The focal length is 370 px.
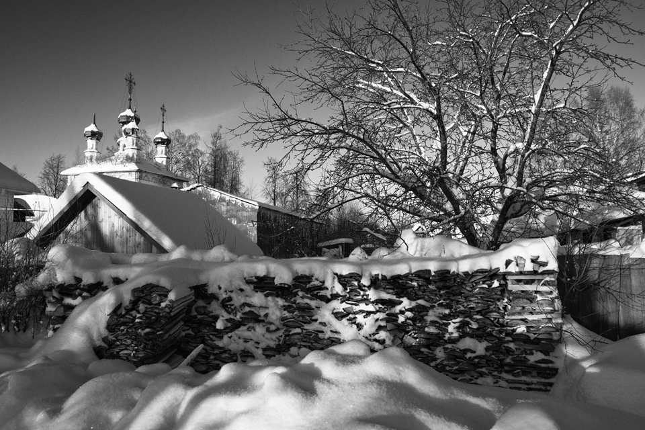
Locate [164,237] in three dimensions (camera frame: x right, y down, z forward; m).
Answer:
(-3.49, 0.50, 8.16)

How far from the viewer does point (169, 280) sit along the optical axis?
4914 millimetres

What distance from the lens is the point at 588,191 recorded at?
5.34 metres

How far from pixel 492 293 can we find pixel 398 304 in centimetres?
120

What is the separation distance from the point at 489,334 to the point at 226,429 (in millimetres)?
3647

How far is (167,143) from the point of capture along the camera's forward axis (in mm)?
28578

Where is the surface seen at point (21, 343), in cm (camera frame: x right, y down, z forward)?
(-503, 215, 618)

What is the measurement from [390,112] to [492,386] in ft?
16.4

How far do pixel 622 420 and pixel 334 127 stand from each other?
16.4ft

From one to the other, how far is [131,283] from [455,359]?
4.44 meters

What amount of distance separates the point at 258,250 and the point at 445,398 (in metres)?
10.6

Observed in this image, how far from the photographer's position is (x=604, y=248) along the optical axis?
5.33 metres

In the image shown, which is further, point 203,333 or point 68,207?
point 68,207

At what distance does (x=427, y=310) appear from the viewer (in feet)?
16.2

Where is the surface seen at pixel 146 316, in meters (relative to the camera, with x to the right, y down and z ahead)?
(-2.35, 1.36, 4.94)

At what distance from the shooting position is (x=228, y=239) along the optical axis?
11391mm

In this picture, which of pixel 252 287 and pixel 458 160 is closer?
pixel 252 287

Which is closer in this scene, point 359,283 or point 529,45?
point 359,283

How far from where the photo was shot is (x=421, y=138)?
7.31 m

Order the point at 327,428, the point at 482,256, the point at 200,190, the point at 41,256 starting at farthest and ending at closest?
the point at 200,190, the point at 41,256, the point at 482,256, the point at 327,428

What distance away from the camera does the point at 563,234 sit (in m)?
6.06

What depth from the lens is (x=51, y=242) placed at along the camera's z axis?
8.56 m

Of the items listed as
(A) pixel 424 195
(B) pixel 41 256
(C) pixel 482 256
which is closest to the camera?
(C) pixel 482 256
